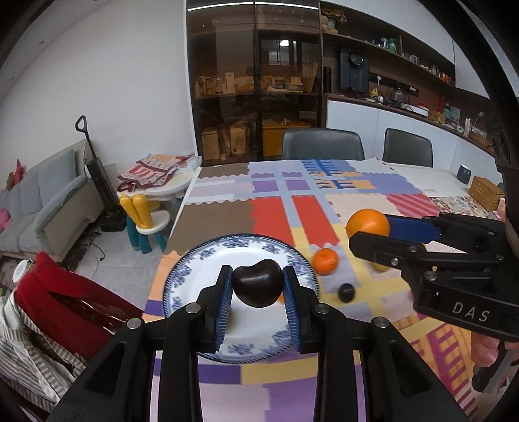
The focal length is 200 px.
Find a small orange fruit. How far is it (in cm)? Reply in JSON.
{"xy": [325, 261], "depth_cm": 26.9}
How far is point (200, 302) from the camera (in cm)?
8.6
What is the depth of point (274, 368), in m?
0.179
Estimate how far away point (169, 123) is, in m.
1.346
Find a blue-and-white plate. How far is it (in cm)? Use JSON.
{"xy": [256, 333], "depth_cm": 21.2}
